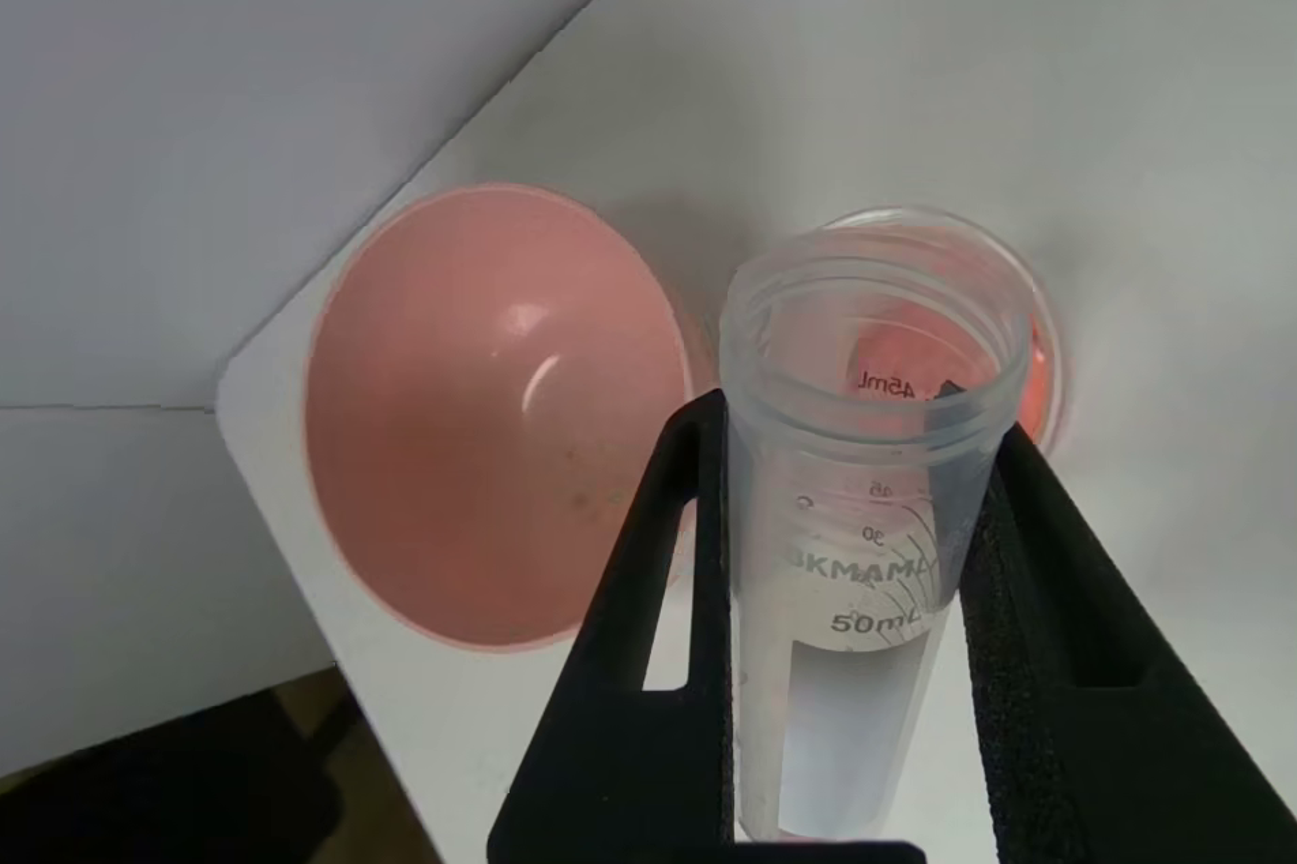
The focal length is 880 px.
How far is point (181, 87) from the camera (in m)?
0.278
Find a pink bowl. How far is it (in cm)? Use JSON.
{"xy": [495, 371], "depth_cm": 34.4}
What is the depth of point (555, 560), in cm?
33.4
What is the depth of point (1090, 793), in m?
0.067
